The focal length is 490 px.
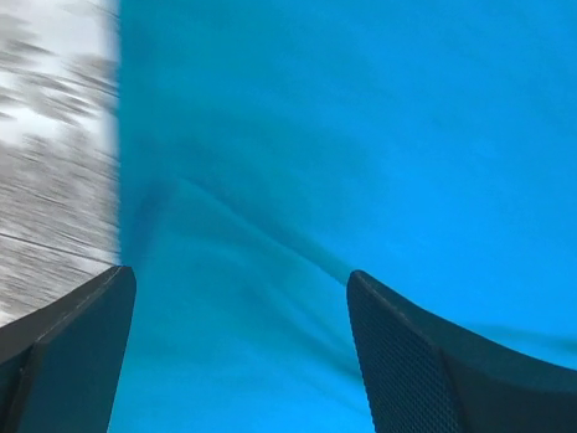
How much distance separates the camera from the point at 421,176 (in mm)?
195

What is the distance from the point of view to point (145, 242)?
0.19 meters

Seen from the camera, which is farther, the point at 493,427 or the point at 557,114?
the point at 557,114

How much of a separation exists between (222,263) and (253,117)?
0.06m

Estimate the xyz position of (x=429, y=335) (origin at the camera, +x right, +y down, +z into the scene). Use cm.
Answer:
(2.6, 2.2, 9.4)

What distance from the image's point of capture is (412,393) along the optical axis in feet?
0.31

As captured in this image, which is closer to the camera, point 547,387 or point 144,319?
point 547,387

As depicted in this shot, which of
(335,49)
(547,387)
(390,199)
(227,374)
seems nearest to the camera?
(547,387)

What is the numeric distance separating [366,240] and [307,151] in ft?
0.15

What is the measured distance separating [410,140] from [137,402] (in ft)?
0.54

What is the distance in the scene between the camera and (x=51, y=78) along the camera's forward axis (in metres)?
0.17

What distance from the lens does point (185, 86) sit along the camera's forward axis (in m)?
0.17

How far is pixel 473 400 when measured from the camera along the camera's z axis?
70 mm

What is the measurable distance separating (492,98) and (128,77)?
133mm

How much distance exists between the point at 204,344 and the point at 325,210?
8.0 cm

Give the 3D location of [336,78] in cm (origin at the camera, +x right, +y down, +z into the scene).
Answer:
(1.7, -5.0, 17.9)

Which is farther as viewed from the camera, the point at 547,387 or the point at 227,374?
the point at 227,374

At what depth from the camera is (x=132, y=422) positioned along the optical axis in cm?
22.0

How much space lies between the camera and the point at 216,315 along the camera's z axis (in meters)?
0.21

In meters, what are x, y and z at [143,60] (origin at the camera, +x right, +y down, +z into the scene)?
(-0.052, -0.056, 0.170)

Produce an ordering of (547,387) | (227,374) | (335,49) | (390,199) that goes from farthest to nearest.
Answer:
(227,374) → (390,199) → (335,49) → (547,387)

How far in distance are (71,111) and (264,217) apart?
0.275 feet

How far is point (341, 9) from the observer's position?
171 millimetres
